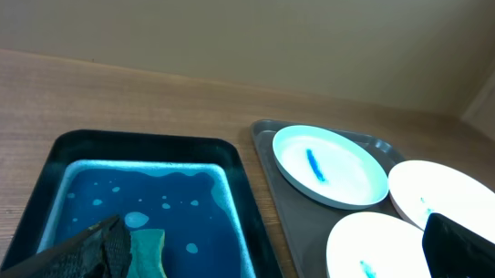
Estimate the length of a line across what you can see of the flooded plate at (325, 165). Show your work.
Actual size ≈ 18.0 cm
Edge pixels: (273, 140), (384, 196)
Size in the image = √((384 − 273)² + (196 − 140)²) = 124 px
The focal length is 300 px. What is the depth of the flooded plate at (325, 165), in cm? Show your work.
Distance from the camera = focal length × actual size / size in the image = 300 × 18.0 / 124 = 43.5 cm
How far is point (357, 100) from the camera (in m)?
0.797
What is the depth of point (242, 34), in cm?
59.4
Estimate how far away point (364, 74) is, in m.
0.752
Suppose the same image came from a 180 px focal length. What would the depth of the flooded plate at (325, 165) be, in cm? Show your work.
Distance from the camera = focal length × actual size / size in the image = 180 × 18.0 / 124 = 26.1 cm
